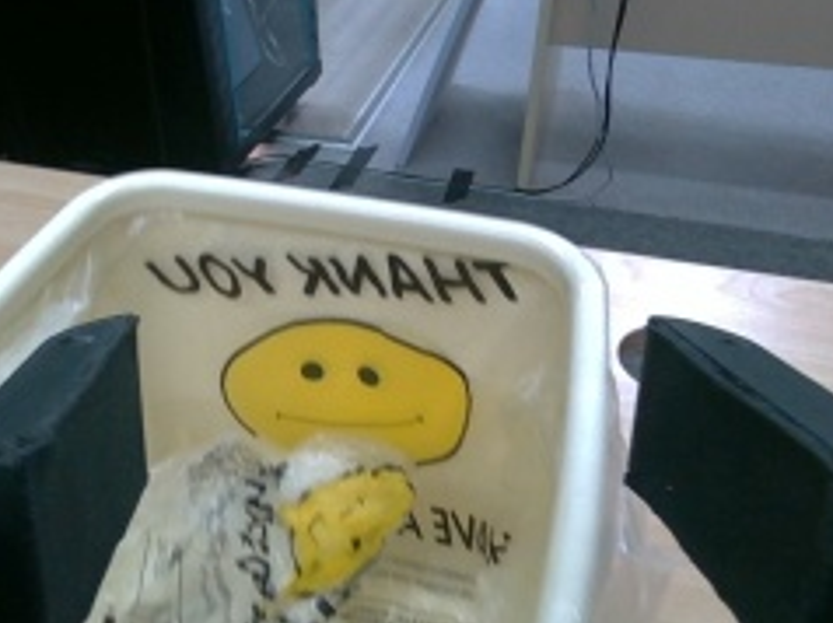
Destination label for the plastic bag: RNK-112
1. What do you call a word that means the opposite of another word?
An antonym
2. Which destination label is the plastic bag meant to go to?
RNK-112
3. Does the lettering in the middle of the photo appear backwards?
Yes, the lettering appears mirrored.
4. What's the overall length of the yellow smiley located at column 341, row 379 in centimeters? Answer in JSON.
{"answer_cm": 8.8}
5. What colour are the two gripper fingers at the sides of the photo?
Black
6. How far away from the viewer does the yellow smiley located at column 341, row 379 sit in centimeters? Answer in JSON.
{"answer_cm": 26.5}
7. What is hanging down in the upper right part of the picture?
It is a thin black cable.
